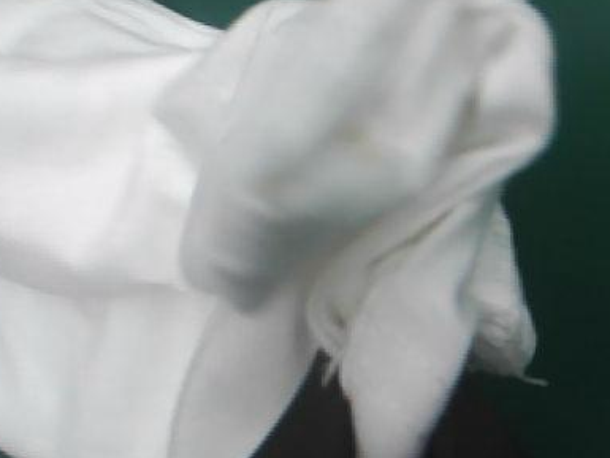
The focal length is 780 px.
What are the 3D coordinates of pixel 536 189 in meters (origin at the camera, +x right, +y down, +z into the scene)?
(0.050, -0.008, 0.164)

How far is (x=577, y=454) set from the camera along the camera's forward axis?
16.2 centimetres

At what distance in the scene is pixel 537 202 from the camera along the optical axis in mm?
164

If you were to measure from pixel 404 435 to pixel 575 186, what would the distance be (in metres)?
0.085

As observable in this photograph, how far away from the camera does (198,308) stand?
0.161 meters

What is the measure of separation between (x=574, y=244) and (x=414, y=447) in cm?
8.2

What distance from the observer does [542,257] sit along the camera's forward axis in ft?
0.540

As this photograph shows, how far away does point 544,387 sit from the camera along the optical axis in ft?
0.543

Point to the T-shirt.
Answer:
[349, 91]

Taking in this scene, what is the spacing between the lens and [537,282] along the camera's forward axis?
0.165m

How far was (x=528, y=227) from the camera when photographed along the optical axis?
0.545 ft

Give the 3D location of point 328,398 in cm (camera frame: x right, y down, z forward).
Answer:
(0.3, 2.2, 10.1)

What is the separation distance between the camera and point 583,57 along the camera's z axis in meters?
0.156

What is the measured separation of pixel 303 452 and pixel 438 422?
0.017 meters
